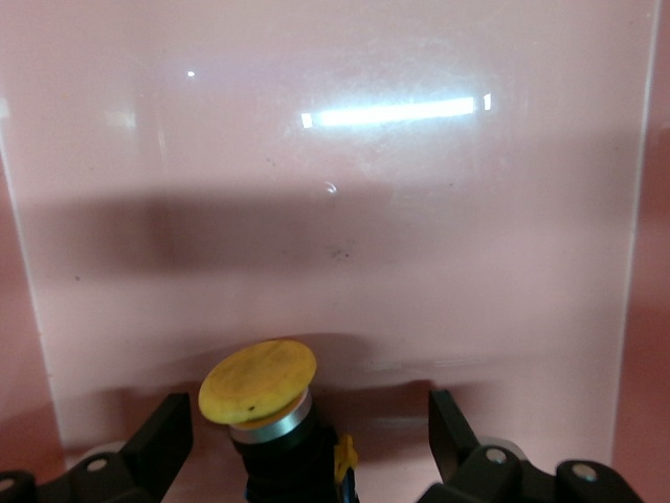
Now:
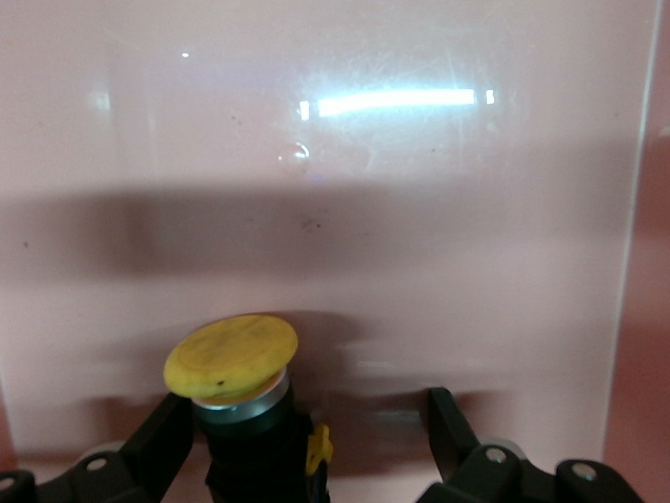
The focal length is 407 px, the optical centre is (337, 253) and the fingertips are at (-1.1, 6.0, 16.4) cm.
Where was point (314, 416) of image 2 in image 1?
[337, 426]
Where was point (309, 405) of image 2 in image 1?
[331, 413]
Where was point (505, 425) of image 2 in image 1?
[509, 414]
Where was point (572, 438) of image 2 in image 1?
[580, 422]
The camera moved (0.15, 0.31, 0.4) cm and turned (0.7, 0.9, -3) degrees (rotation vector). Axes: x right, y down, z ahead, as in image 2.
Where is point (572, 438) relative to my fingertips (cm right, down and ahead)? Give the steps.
Match in image 1: (580, 422)
Lens distortion: small
With the camera's turn undone = (580, 422) rotated by (-0.7, -0.9, 3) degrees = (563, 439)
Parallax in x = 563 - 572 = -9 px, too small to triangulate
Estimated depth ≈ 14.4 cm
Right of the camera ≈ 8.4 cm
Down from the camera ≈ 6.7 cm
From the fingertips = (right, down, depth) - fingertips = (8.4, 6.7, 14.4) - (-1.1, 6.0, 16.4) = (9.5, 0.7, -2.0) cm
Between the fingers? no
